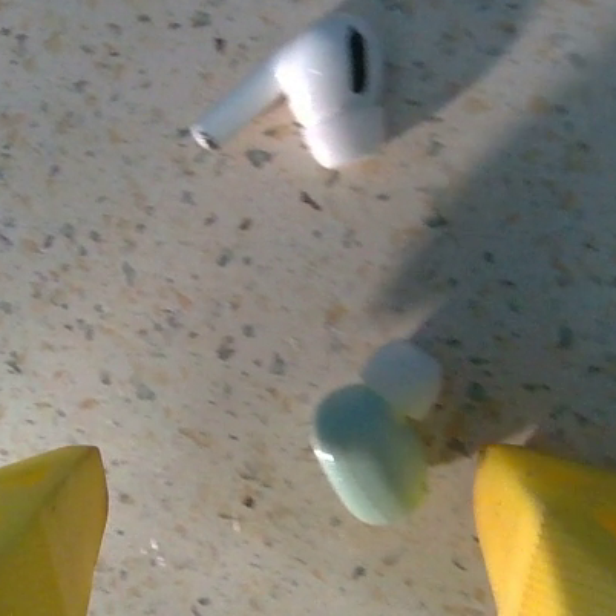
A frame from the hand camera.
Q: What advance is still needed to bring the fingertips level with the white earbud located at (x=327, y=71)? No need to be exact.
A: Something like 2cm.
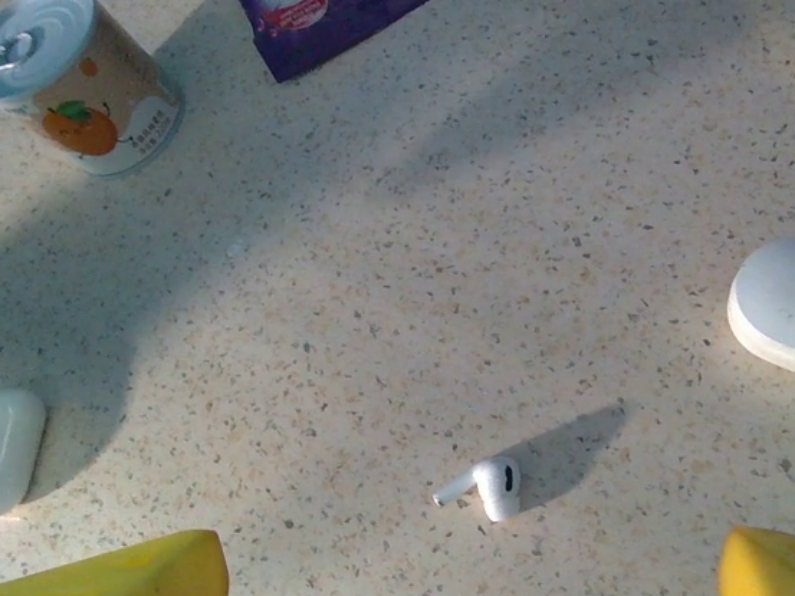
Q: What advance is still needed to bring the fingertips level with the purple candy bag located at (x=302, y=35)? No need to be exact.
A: Something like 27cm.
